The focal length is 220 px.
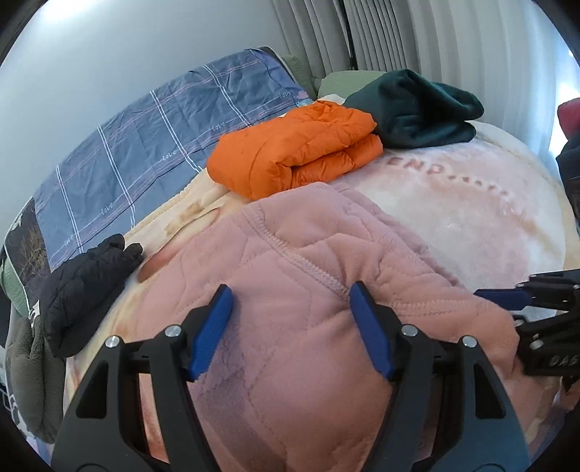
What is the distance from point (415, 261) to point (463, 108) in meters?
0.383

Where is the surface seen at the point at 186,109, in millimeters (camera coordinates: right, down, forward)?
(-477, -551, 840)

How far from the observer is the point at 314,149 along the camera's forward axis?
11.19 inches

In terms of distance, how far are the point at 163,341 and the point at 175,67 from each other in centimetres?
131.8

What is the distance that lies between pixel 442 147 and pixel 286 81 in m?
0.991

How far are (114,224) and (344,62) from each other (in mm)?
1453

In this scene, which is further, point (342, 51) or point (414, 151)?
point (342, 51)

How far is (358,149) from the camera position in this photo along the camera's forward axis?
1.033 feet

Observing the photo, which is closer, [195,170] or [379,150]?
[379,150]

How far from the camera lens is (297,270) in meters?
0.129

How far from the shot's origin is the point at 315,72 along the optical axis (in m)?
1.207

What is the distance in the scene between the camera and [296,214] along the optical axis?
15.9 centimetres

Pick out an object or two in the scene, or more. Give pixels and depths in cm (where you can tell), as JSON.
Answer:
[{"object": "folded orange puffer jacket", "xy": [293, 153], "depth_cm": 27.8}, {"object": "blue checked quilt", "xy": [144, 145], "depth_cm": 77.7}, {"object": "black quilted garment", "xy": [83, 290]}, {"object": "dark green garment", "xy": [416, 108], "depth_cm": 29.9}, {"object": "pink quilted fleece garment", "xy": [290, 290], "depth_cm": 12.2}]

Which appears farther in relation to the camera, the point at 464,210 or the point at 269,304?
the point at 464,210

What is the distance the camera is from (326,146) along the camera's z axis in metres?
0.289

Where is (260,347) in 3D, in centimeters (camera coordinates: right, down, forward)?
(-1.6, 6.1, 10.5)

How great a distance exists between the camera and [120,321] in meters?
0.230

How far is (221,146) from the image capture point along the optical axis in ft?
1.436
